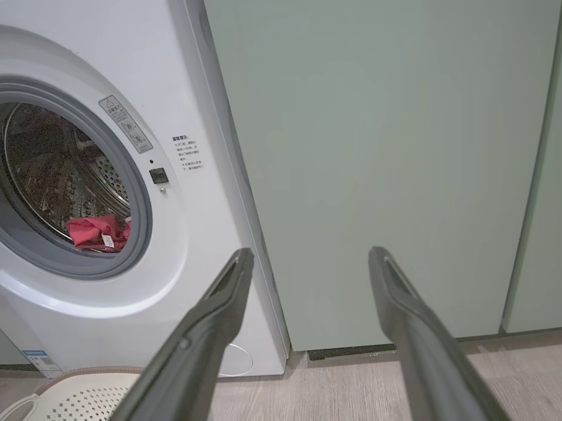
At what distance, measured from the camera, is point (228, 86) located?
0.393m

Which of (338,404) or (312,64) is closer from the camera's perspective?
(312,64)

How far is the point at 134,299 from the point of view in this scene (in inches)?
22.74

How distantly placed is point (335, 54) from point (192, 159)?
0.771 feet

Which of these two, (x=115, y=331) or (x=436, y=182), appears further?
(x=115, y=331)

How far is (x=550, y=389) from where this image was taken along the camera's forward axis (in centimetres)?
46.4

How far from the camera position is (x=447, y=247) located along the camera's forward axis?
0.451m

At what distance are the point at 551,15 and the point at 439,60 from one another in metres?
0.137

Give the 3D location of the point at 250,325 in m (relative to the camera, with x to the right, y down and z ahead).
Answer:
(-0.060, 0.227, 0.552)

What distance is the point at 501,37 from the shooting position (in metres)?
0.330

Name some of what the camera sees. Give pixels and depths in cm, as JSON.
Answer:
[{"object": "white washing machine", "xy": [192, 234], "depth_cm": 47.7}, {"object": "cream basket", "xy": [69, 397], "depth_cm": 58.3}]

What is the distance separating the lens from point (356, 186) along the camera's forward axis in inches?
16.81

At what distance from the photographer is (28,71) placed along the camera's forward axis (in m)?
0.426

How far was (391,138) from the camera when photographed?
0.394 m

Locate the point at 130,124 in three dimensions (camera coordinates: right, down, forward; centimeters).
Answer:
(-21.2, -12.1, 43.7)

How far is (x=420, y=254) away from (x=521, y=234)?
171 mm

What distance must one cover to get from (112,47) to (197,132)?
137mm

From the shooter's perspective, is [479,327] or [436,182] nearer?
[436,182]
